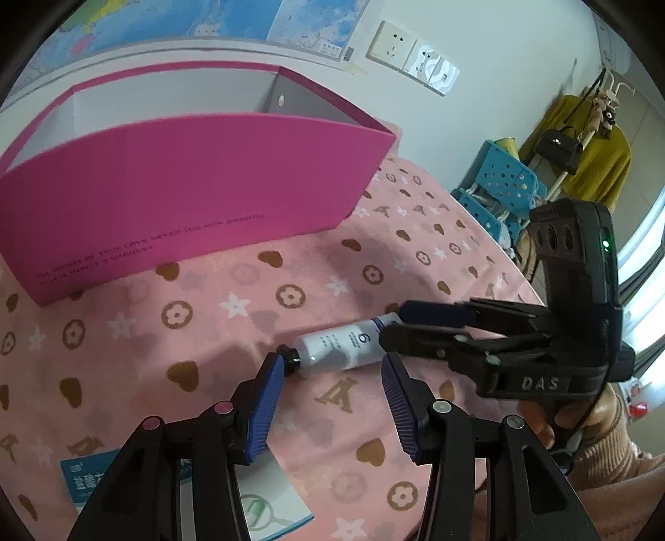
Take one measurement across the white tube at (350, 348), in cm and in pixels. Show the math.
True size ~ 2.6 cm
Opposite edges: (344, 325), (355, 367)
Apparent size = sqrt((355 - 344)**2 + (367 - 325)**2) = 43 px
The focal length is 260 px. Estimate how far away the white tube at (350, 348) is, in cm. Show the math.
Depth = focal length * true size / apparent size = 260 * 2.6 / 43 = 15.7 cm
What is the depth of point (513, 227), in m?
0.872
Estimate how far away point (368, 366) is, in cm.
16.2
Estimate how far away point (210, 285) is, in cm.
15.9
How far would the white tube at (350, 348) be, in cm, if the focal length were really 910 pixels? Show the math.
Depth = focal length * true size / apparent size = 910 * 2.6 / 43 = 55.0 cm
